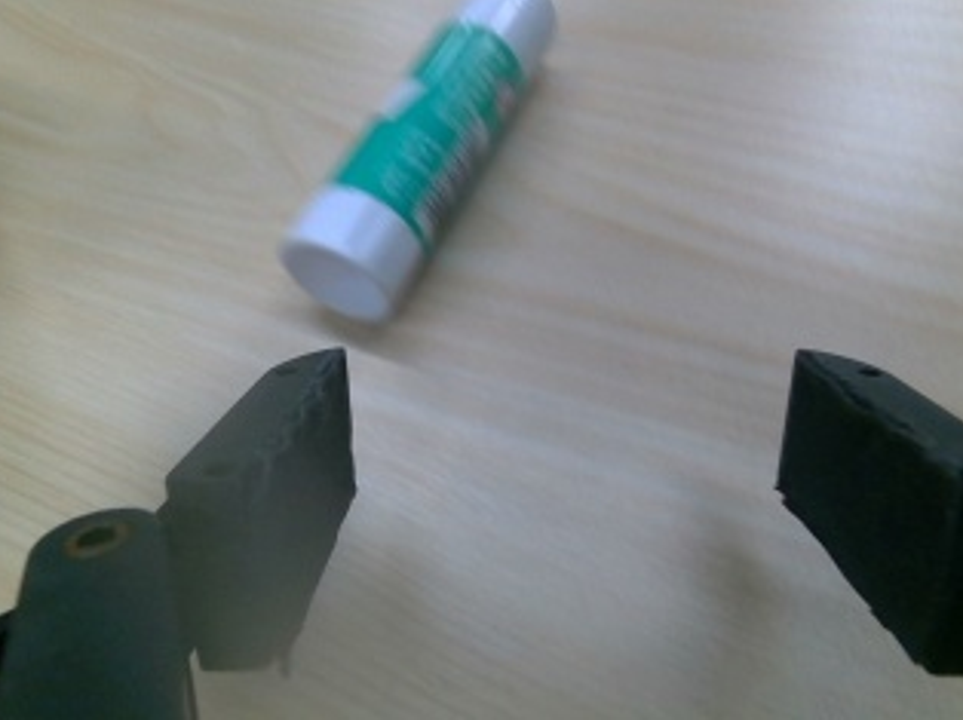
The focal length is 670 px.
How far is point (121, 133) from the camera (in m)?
0.180
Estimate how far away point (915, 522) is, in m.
0.070
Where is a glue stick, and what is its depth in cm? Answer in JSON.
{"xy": [363, 237], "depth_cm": 13.1}
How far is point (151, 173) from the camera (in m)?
0.172
